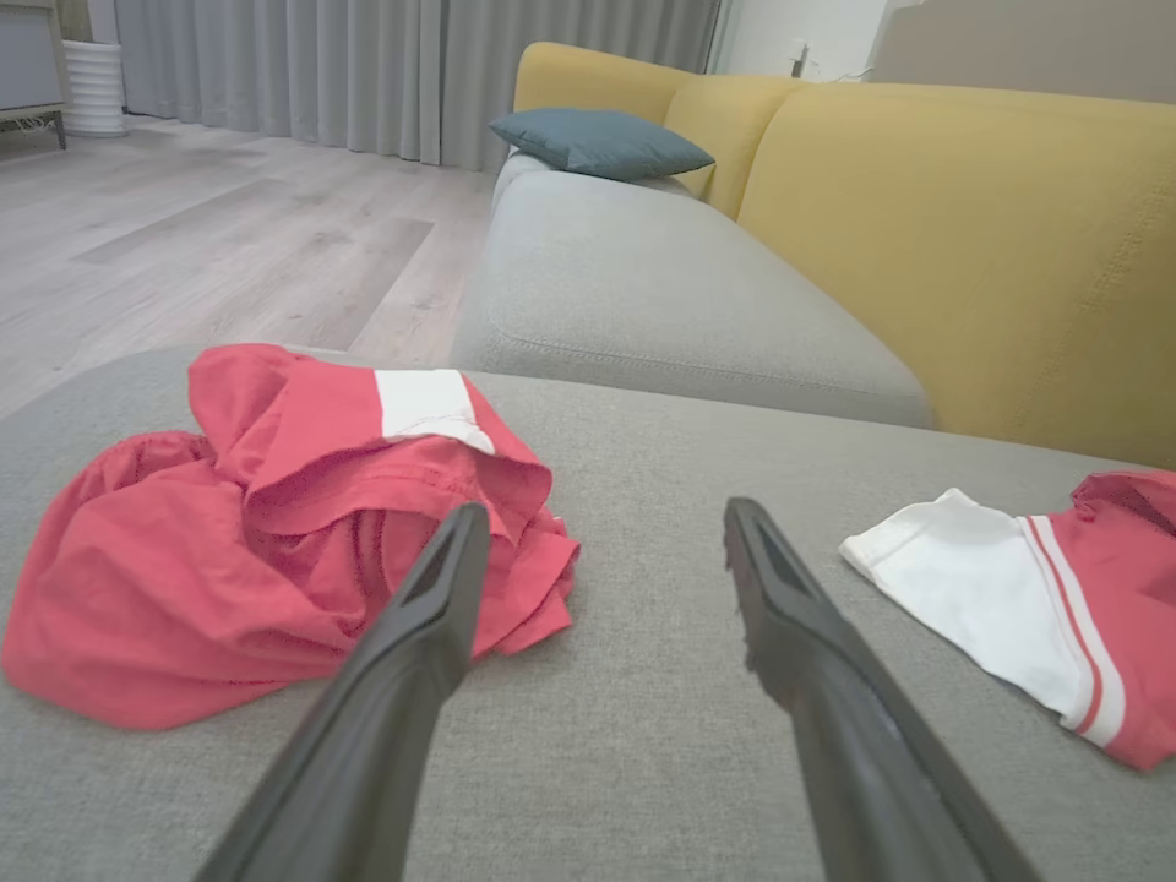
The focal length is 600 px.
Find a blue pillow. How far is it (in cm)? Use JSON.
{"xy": [588, 142], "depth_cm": 152.8}
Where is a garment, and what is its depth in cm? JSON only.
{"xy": [229, 540], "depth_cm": 18.8}
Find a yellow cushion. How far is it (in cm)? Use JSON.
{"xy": [1078, 246], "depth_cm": 58.9}
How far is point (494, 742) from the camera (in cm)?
19.6
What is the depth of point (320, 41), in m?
2.987
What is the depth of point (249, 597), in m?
0.180
